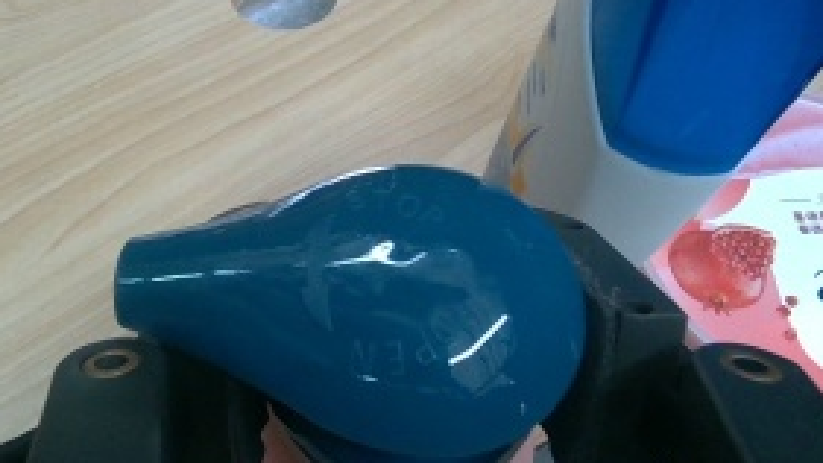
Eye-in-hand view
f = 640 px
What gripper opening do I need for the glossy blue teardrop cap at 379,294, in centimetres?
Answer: Roughly 4.3 centimetres
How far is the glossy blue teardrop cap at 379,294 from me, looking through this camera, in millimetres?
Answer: Roughly 74 millimetres
